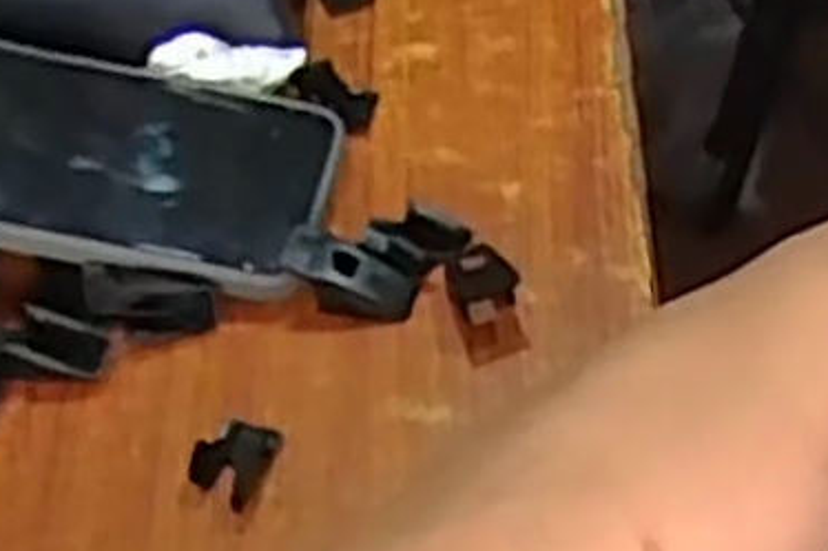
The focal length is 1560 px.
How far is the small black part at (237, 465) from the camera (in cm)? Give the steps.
Edge pixels: (273, 428), (232, 512)
True size ≈ 2.6 cm
Apparent size = sqrt((273 - 232)^2 + (512 - 428)^2) = 93 px
Depth = focal length * true size / apparent size = 1560 * 2.6 / 93 = 43.6 cm
